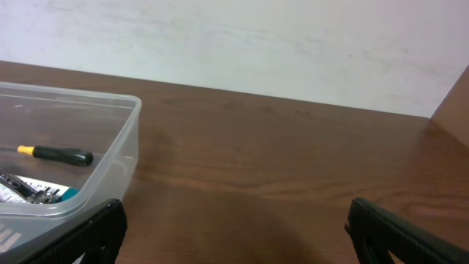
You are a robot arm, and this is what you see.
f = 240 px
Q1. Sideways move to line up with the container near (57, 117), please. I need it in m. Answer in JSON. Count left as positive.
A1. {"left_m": 0.240}

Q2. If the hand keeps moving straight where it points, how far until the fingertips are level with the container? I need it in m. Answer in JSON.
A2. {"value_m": 0.226}

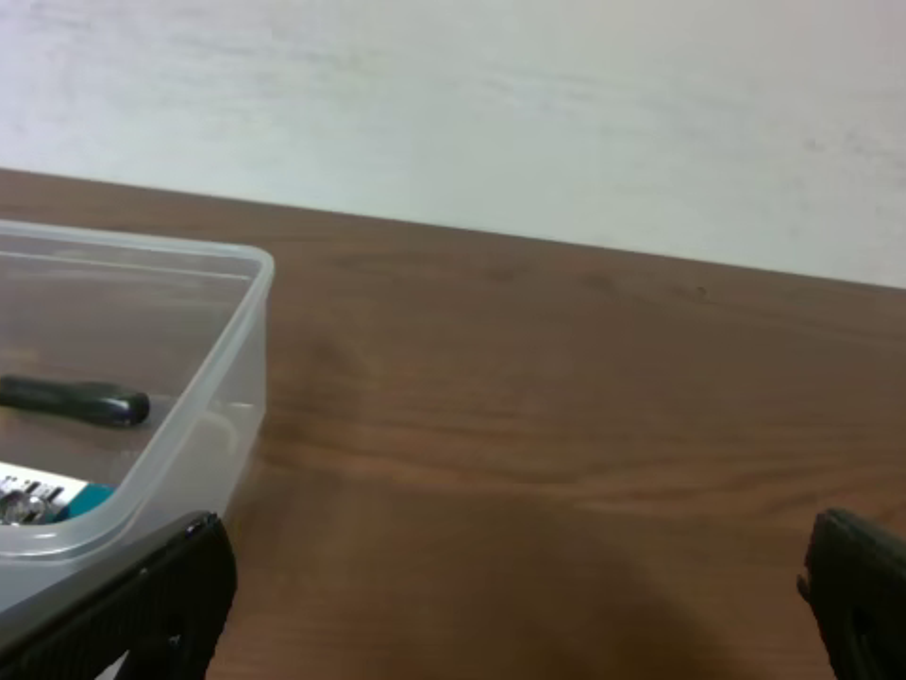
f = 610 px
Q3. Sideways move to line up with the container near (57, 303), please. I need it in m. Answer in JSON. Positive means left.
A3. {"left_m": 0.240}

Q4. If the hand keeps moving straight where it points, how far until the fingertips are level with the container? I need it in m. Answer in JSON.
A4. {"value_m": 0.226}

